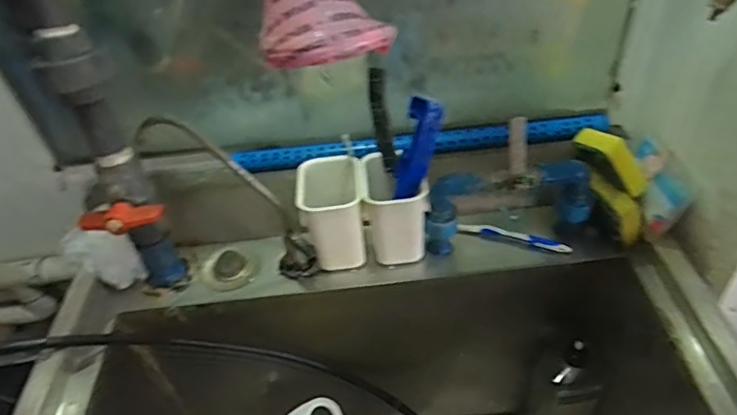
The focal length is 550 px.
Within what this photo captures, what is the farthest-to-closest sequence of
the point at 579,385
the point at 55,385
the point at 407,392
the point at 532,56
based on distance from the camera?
the point at 407,392
the point at 579,385
the point at 532,56
the point at 55,385

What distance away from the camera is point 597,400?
30.33 inches

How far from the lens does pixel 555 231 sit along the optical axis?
27.50 inches

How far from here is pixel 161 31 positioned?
0.714 metres

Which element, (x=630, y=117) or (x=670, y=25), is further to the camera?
(x=630, y=117)

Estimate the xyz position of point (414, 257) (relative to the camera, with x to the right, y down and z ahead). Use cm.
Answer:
(5.7, 6.1, 66.8)

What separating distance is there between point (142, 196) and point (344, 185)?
23.2cm

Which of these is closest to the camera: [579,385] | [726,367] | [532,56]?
[726,367]

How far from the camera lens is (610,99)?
725mm

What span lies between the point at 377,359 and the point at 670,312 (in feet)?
1.406

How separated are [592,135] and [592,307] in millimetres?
223

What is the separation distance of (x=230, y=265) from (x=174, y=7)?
0.332 m

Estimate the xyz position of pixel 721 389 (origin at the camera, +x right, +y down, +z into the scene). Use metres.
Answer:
(0.344, 0.177, 0.517)

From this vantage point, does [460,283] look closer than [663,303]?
No

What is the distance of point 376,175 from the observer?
65.4 centimetres

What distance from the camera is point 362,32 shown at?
0.265 m

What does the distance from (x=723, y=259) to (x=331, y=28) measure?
1.740ft

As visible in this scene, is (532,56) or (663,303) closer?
(663,303)

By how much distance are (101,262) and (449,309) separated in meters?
0.458

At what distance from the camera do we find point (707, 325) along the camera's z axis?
1.821 feet

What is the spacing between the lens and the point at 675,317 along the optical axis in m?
0.584

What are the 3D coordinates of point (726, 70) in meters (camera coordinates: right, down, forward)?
(0.360, -0.138, 0.534)

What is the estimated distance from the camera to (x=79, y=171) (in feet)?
2.494
